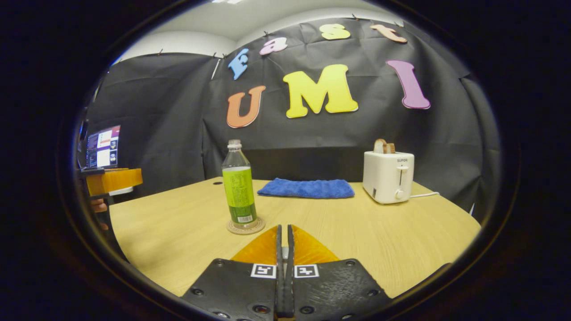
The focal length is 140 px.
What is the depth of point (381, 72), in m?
0.418
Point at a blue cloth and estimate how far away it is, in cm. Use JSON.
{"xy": [307, 188], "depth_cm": 51.1}
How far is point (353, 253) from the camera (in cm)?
16.9
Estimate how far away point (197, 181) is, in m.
0.982
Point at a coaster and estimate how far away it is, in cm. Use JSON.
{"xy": [245, 226], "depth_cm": 26.0}
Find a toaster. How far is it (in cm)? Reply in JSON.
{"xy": [389, 176], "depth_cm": 31.5}
